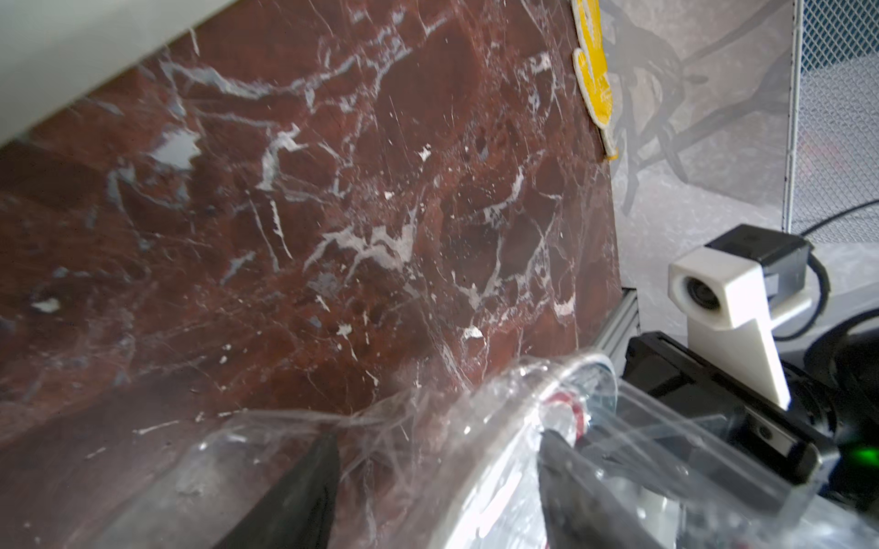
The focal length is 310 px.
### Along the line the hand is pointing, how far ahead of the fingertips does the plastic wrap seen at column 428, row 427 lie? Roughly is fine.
115 mm

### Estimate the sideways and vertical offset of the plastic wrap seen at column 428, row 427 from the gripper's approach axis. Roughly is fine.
left by 8 mm, down by 139 mm

